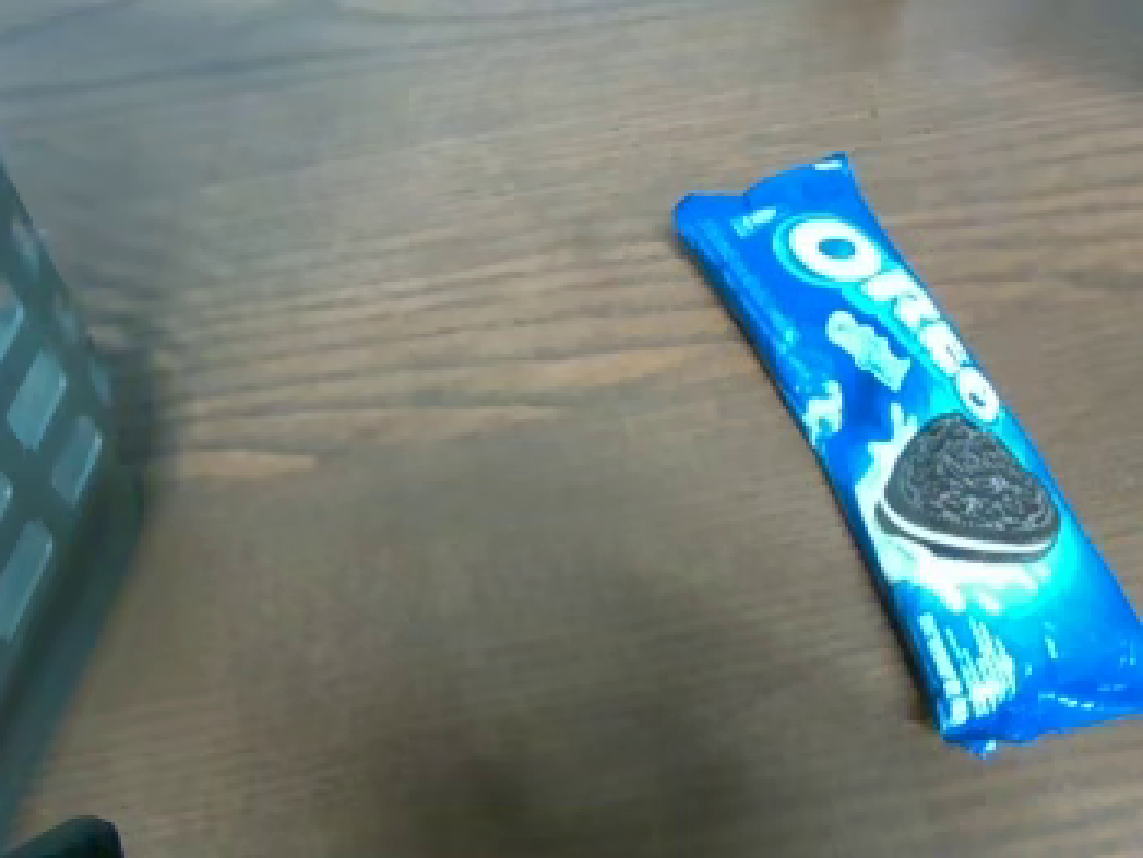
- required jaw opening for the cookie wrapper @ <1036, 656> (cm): 4.8
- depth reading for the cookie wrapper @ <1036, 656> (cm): 24.2
